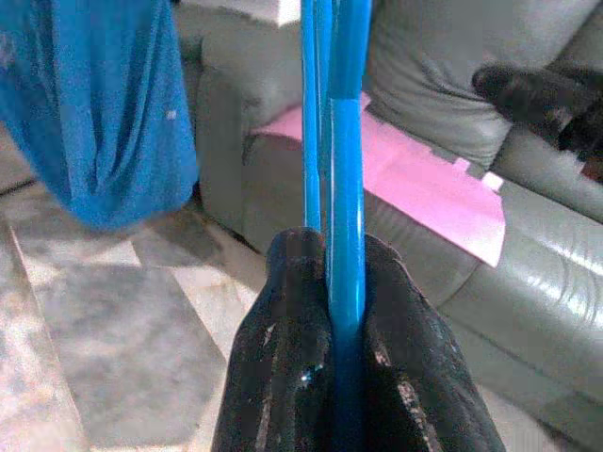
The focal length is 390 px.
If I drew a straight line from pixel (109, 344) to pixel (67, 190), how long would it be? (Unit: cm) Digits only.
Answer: 34.9
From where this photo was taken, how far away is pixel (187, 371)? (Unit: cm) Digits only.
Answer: 83.3
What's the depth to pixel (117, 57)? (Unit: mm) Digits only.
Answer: 683
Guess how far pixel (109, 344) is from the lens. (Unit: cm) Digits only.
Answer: 82.9
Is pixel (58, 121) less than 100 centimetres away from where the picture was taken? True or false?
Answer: True
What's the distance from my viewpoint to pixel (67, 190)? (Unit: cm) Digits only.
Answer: 83.9
